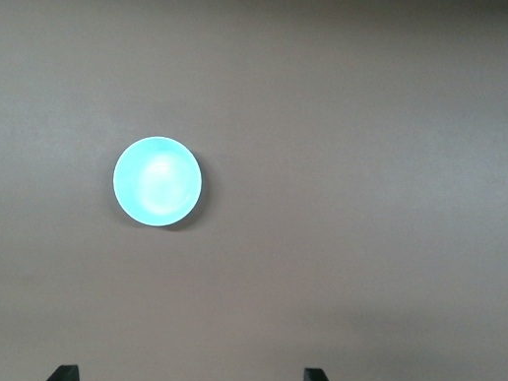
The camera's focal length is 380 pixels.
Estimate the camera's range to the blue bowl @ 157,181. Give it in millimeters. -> 559 millimeters
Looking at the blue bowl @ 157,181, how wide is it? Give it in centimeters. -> 12.2 centimeters
